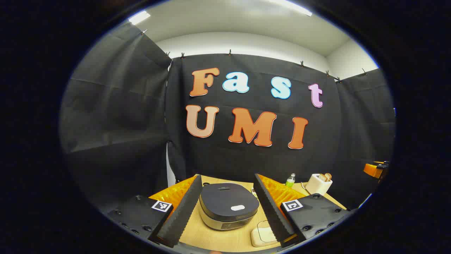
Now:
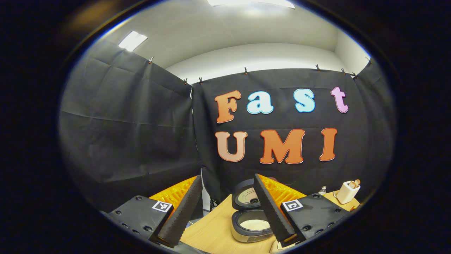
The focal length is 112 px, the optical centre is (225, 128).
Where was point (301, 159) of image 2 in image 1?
[270, 142]
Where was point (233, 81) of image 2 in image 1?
[215, 60]
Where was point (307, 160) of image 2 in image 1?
[275, 145]
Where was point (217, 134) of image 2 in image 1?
[188, 107]
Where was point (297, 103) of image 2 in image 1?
[273, 88]
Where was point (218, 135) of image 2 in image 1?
[189, 108]
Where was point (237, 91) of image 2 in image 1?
[217, 68]
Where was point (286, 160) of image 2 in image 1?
[254, 141]
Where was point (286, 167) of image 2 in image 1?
[254, 149]
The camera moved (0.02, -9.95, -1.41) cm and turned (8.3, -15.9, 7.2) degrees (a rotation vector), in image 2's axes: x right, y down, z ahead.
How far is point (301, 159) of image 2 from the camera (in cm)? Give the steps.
Match in image 1: (270, 142)
Lens distortion: too large to triangulate
Estimated depth ≈ 75.1 cm
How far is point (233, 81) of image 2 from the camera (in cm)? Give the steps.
Match in image 1: (215, 60)
Lens distortion: too large to triangulate
Estimated depth ≈ 108.5 cm
